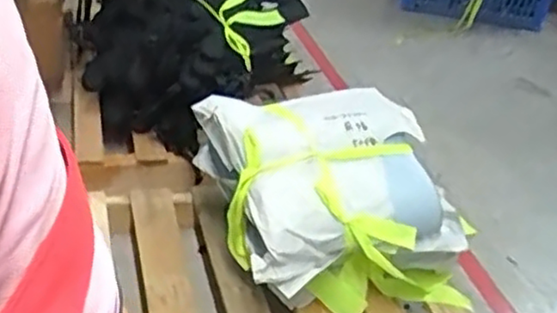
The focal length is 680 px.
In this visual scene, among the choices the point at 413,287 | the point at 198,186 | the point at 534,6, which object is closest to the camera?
the point at 413,287

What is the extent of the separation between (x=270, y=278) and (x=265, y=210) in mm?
122

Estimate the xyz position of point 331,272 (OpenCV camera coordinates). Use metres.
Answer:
(0.101, 0.225, 1.342)

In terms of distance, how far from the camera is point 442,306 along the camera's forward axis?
142.3 centimetres

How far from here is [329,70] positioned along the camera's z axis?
88.62 inches

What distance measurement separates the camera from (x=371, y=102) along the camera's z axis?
150.5 cm

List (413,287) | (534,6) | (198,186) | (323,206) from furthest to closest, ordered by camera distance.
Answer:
(534,6) → (198,186) → (413,287) → (323,206)

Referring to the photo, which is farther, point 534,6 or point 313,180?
point 534,6

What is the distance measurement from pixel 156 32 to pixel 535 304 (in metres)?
1.14

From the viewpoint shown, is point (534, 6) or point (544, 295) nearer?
point (544, 295)

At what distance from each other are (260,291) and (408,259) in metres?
0.31

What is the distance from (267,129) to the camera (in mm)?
1342

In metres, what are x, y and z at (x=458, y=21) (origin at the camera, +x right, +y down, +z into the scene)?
(0.696, -0.527, 2.762)

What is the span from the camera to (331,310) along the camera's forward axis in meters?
1.34

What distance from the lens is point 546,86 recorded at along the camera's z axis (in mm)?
2692

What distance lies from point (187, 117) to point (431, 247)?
668mm

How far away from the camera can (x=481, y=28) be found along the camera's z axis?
9.189ft

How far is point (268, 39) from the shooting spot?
1.97 m

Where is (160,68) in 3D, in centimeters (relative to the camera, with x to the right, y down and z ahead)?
(-30.3, -22.6, 173.6)

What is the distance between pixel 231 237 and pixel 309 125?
273 millimetres

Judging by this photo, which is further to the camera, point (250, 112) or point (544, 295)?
point (544, 295)

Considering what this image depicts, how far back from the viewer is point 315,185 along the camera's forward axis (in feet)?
4.22

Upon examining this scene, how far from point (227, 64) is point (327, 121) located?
491 mm
